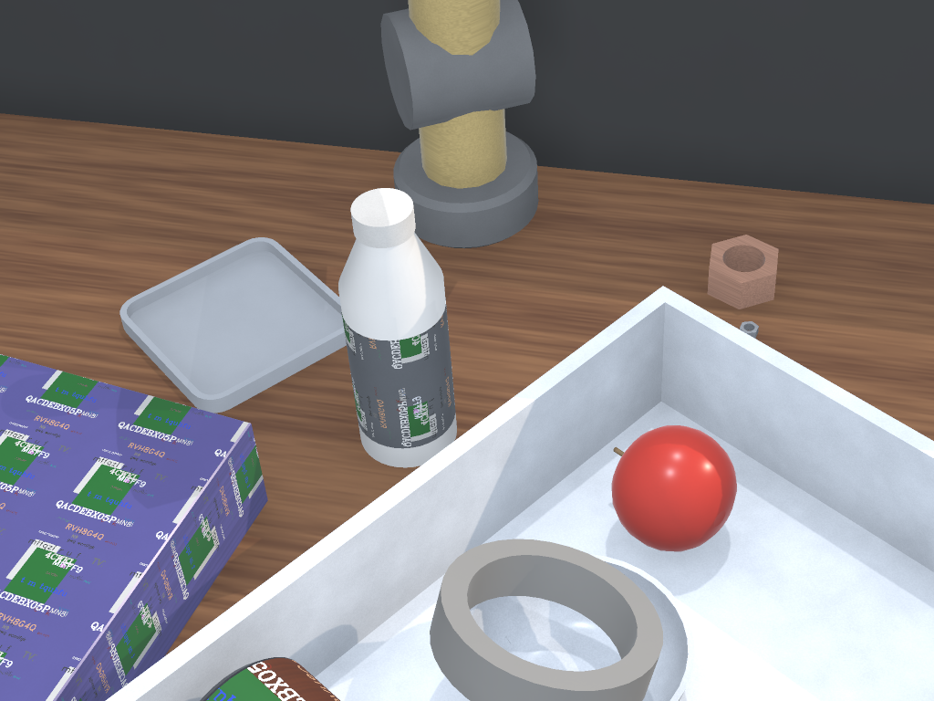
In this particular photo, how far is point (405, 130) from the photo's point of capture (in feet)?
3.38

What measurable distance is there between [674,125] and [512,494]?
0.30 meters

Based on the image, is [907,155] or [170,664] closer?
[170,664]

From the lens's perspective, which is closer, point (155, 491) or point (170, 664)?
point (170, 664)

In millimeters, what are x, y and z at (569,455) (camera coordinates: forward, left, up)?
(812, -53, -54)

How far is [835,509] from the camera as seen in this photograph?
0.79m

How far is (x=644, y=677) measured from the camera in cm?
66.1

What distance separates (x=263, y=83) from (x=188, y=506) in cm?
37.9

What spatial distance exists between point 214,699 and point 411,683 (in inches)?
4.63

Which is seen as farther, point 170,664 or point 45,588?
point 45,588

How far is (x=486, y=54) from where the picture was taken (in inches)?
35.02

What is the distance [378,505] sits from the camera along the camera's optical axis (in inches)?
28.24

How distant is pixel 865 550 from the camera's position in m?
0.77

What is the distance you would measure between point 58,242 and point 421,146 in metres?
0.24

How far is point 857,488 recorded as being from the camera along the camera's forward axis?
0.77 meters

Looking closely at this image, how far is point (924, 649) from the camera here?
72.9cm

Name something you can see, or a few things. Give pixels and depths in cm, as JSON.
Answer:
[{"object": "nut", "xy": [742, 271], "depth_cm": 93.5}]

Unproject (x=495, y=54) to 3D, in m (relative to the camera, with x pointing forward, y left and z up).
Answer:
(0.891, -0.016, 0.168)
